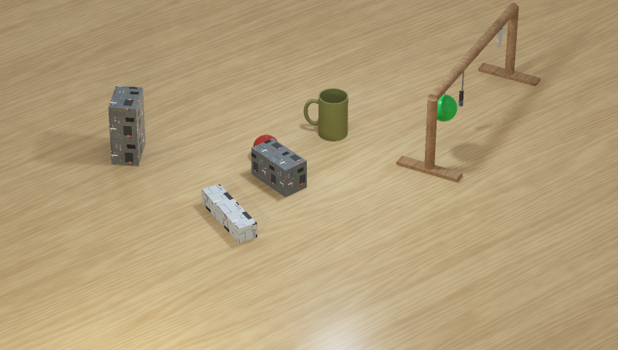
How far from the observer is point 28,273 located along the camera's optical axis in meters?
4.552

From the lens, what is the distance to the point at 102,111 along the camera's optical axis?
16.767ft

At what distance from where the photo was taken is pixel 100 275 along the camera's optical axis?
14.919 feet

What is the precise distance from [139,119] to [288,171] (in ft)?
1.290

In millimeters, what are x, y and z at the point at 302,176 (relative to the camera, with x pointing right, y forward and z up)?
(-16, 4810, -3)

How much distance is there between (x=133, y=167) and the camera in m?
4.906

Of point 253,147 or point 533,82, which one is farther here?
point 533,82

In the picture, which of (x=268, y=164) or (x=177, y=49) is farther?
(x=177, y=49)

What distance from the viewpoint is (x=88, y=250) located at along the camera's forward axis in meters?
4.626

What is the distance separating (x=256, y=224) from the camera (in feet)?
15.257

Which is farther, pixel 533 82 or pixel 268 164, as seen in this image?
pixel 533 82

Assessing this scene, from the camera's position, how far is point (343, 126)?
499.5cm

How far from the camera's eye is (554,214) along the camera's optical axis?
4.755m

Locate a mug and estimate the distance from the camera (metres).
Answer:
(331, 114), 4.962 metres

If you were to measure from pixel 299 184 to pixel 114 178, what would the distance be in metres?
0.444

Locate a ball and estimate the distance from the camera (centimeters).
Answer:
(446, 108), 484.2 centimeters

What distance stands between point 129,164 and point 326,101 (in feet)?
1.680

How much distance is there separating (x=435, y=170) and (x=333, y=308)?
0.578 metres

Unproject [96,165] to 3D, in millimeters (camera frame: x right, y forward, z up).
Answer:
(-511, 4913, 24)
